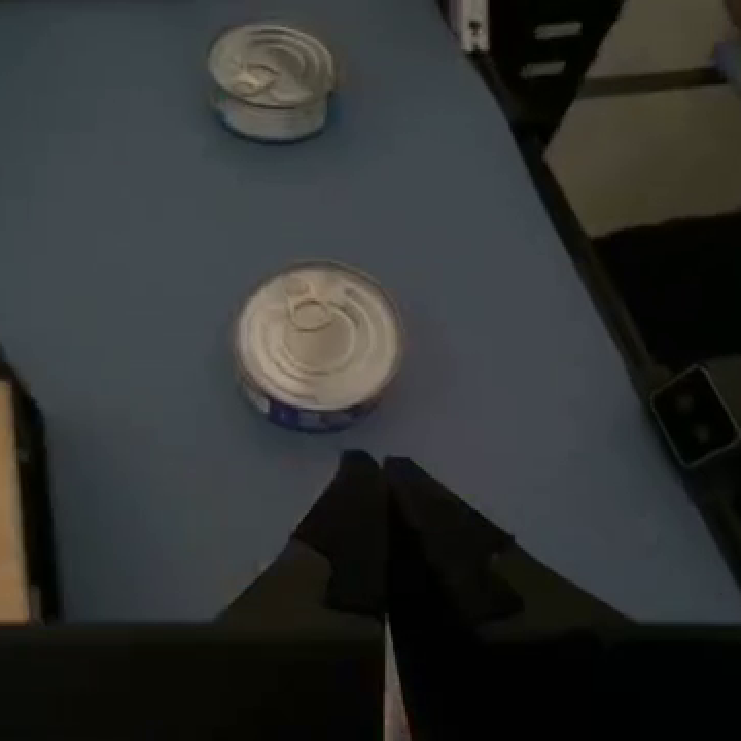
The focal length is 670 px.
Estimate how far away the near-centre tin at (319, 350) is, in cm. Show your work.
Physical span: about 8.9 cm
Edges: (305, 263), (332, 428)
Span in the image = sqrt((332 - 305)^2 + (428 - 263)^2) = 167 px
Distance from the camera = focal length * physical span / span in the image = 670 * 8.9 / 167 = 35.7 cm
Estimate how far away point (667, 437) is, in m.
0.345
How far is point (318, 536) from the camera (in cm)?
7.6
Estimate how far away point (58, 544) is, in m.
0.305
